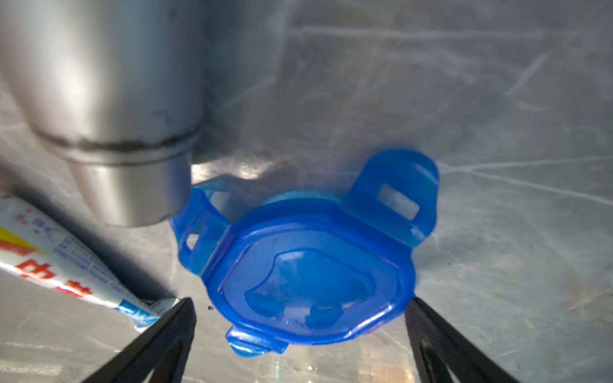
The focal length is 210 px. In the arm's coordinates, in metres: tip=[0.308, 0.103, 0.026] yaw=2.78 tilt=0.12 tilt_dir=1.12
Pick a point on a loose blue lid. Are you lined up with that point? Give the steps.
Loose blue lid: pixel (309, 282)
Spot straight below the gripper: (301, 300)
Offset right in the image ≈ 0.003 m
Offset up in the image ≈ 0.012 m
Image right, in the arm's axes = (cos(yaw), sin(yaw)) = (cos(2.78), sin(2.78)) = (-0.935, 0.354)
Image up, in the arm's axes = (-sin(yaw), cos(yaw)) = (-0.354, -0.935)
Move = offset right * image right + offset up * image up = 0.003 * (-0.935, 0.354) + 0.012 * (-0.354, -0.935) = (-0.007, -0.010) m
New position = tip + move = (0.308, 0.103) + (-0.007, -0.010) = (0.301, 0.093) m
Length of the move = sqrt((-0.007)^2 + (-0.010)^2) = 0.012 m
Lined up (within 0.02 m)? 0.012 < 0.02, so yes
